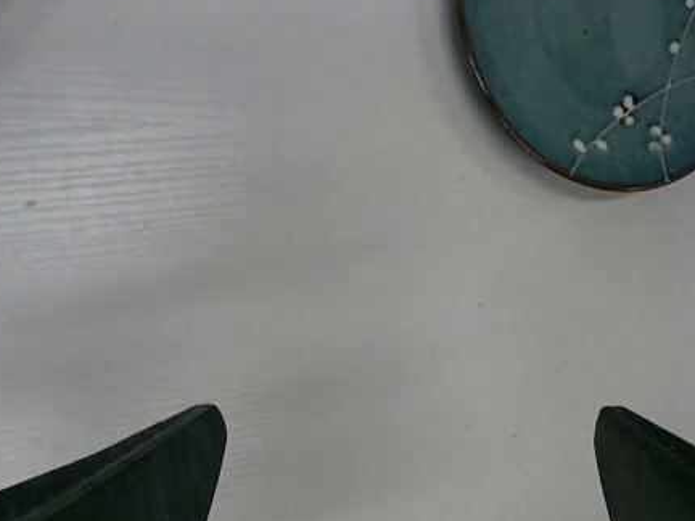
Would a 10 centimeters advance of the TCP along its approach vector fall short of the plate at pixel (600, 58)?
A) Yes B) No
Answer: A
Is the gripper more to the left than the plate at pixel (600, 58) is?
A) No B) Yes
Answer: B
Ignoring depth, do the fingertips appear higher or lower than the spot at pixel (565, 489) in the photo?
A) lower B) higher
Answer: B
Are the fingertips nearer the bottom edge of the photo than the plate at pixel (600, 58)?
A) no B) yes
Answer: B
